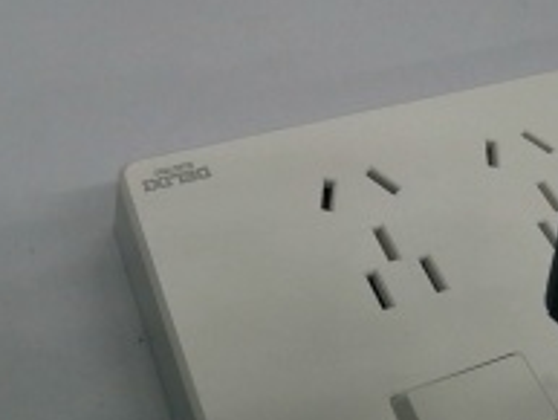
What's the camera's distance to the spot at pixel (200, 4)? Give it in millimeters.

I'd estimate 199 mm.

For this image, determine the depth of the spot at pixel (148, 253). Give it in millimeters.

Approximately 125 mm.

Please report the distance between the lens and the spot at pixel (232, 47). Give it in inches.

7.5 in, roughly.

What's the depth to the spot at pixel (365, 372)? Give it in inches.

Somewhere near 4.8 in.

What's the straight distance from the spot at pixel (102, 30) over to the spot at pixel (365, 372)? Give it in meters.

It's about 0.127 m.

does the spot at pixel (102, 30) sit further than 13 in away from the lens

nope

